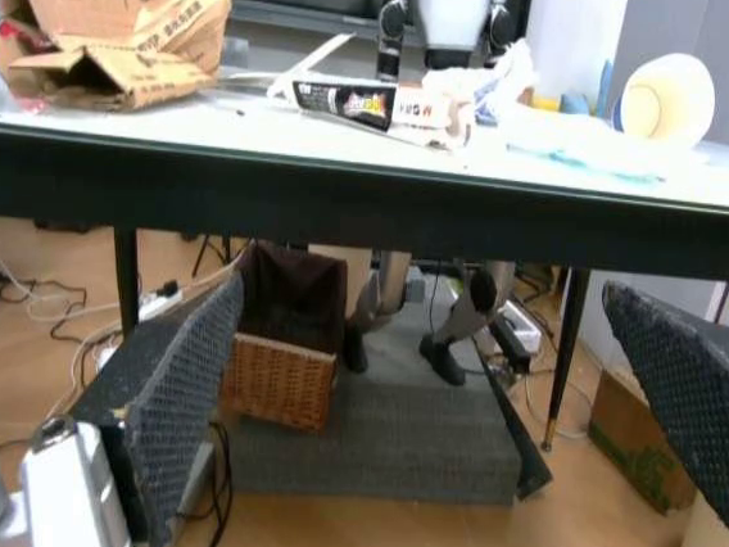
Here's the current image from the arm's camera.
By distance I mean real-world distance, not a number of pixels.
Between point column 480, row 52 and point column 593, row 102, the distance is 182.3 centimetres.
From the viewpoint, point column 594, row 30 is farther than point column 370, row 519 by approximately 139.0 centimetres.
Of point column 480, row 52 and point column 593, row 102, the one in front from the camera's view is point column 480, row 52.
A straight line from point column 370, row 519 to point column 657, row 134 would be 87.9 centimetres long.
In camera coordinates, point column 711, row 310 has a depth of 118.2 centimetres.
